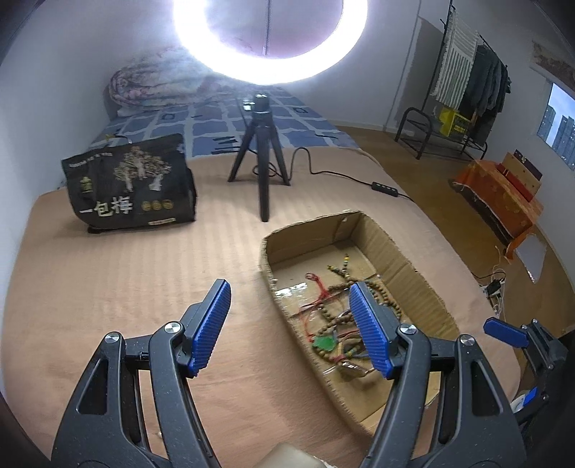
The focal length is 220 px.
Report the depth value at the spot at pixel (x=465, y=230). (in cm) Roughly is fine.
102

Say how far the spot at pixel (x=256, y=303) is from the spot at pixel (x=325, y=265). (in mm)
113

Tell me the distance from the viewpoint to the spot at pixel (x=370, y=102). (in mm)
1693

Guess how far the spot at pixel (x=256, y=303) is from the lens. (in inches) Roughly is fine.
11

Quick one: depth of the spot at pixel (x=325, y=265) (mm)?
316

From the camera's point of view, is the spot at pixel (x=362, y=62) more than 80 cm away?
yes

